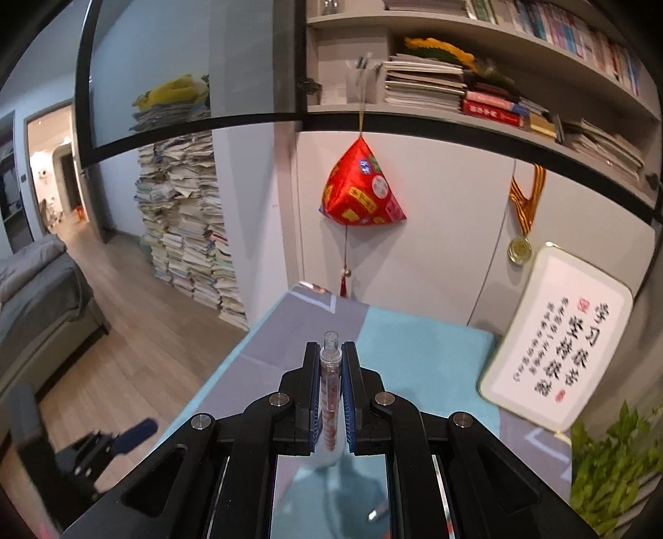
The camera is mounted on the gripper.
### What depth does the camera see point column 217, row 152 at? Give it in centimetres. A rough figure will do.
That's 62 centimetres.

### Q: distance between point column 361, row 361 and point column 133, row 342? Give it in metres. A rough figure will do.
It comes to 1.26 metres.

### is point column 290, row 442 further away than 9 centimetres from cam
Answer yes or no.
no

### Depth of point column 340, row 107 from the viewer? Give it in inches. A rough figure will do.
About 20 inches.

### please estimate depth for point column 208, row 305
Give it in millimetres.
Close to 1256 millimetres.

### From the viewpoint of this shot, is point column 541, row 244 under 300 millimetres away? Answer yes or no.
no

